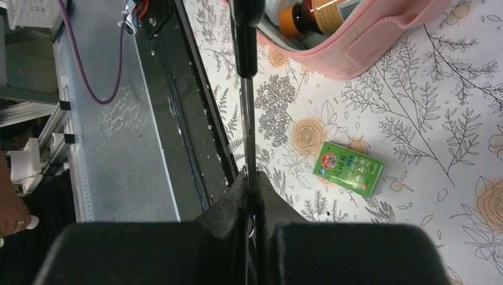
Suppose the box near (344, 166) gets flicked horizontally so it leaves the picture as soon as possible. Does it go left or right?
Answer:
right
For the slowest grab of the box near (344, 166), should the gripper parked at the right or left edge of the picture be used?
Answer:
left
